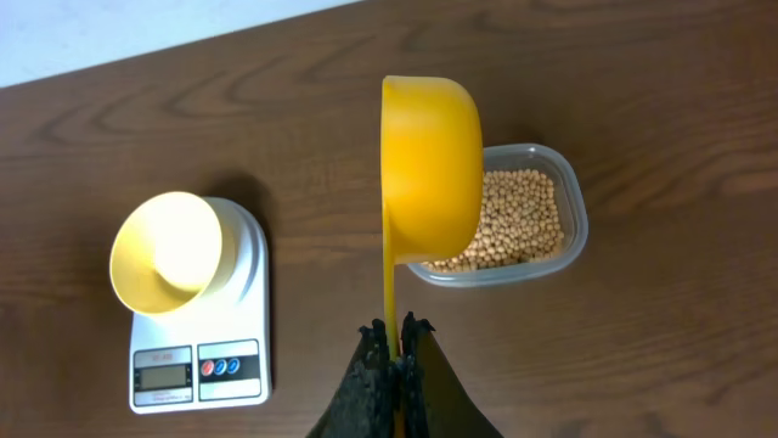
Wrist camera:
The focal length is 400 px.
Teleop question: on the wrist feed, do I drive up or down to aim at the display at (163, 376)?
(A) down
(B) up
A
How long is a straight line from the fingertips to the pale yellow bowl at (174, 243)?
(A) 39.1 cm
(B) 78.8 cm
A
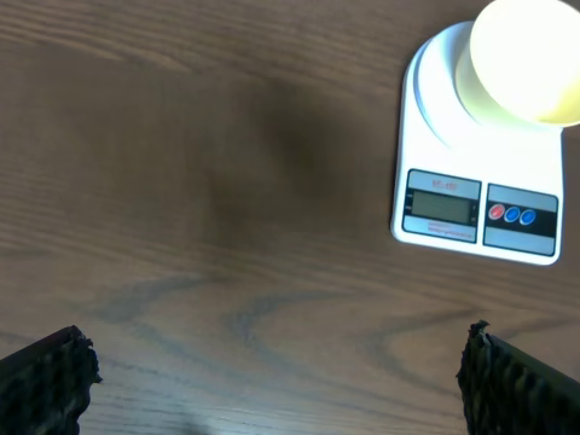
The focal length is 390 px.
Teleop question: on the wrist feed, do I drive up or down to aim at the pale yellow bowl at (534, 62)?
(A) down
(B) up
B
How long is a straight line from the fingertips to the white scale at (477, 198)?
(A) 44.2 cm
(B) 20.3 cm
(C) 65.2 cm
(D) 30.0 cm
D
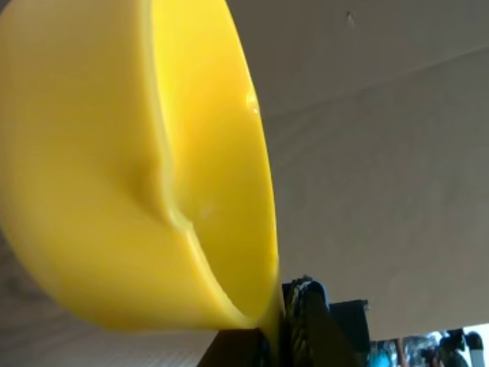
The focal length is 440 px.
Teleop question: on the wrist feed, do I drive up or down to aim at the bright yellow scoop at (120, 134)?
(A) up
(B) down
A
